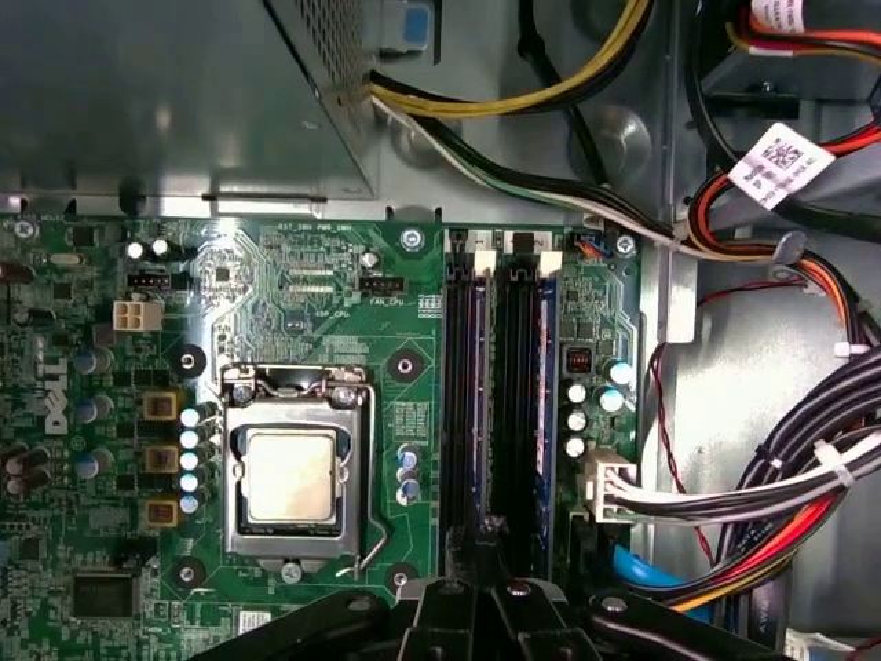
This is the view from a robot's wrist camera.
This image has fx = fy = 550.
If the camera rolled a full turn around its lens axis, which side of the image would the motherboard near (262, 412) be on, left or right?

Left

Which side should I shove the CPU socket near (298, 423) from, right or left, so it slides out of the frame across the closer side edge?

Right

